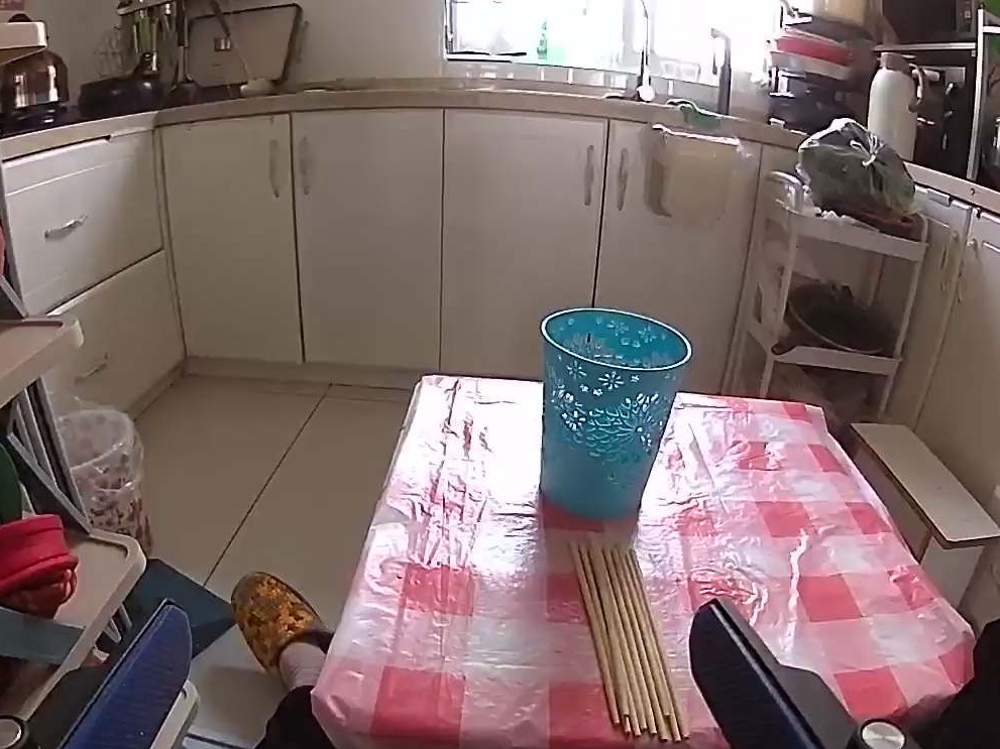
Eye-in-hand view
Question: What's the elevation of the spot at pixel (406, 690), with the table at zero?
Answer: 0 centimeters

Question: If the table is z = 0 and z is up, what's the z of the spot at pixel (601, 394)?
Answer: 13 centimeters

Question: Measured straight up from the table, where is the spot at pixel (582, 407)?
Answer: 11 centimeters

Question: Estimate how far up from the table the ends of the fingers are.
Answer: 25 centimeters

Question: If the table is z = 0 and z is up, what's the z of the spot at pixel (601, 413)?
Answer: 11 centimeters

